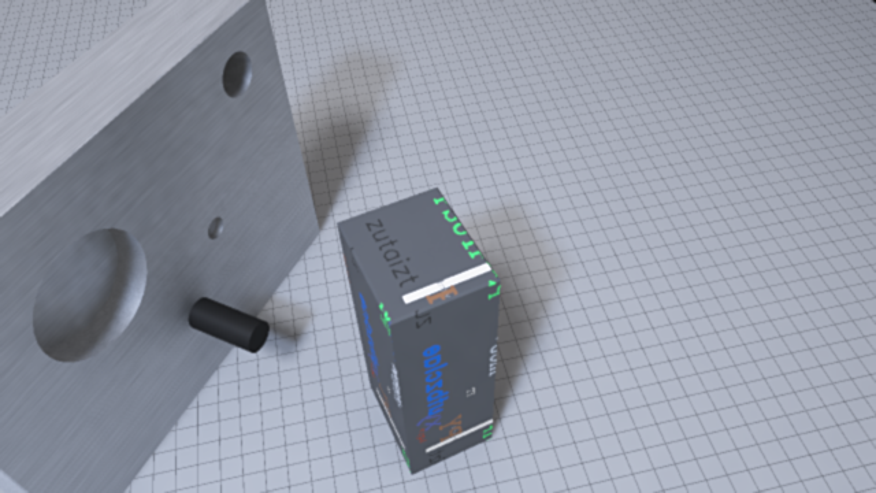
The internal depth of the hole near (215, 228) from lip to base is 0.003 m.
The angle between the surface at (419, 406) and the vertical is 0°.
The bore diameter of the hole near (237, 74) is 0.018 m.
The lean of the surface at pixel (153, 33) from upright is 90°.
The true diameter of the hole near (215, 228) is 0.009 m.
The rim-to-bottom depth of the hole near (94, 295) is 0.013 m.
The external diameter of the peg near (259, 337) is 0.014 m.
